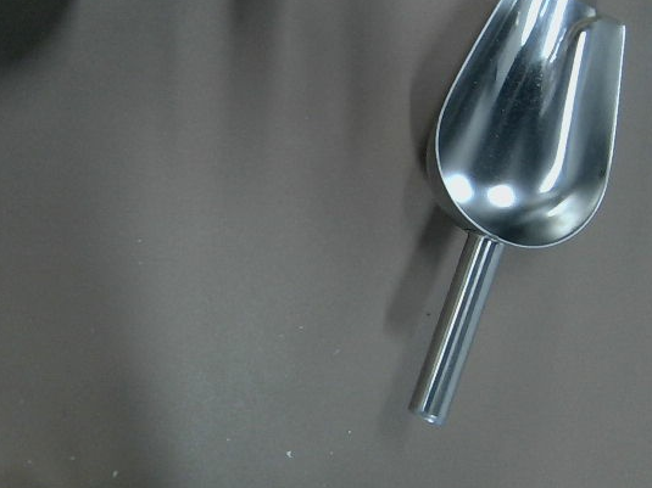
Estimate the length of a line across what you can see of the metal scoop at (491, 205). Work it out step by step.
True size ≈ 7.6 cm
Edge pixels: (429, 176), (564, 239)
Size in the image = √((564 − 429)² + (239 − 176)²) = 149 px
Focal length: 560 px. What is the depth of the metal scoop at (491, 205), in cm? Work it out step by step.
Depth = focal length × true size / size in the image = 560 × 7.6 / 149 = 28.6 cm
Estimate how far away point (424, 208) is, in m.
0.320
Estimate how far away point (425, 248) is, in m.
0.323
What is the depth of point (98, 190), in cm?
29.4
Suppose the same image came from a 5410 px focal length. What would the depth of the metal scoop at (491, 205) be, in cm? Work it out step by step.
Depth = focal length × true size / size in the image = 5410 × 7.6 / 149 = 275.9 cm
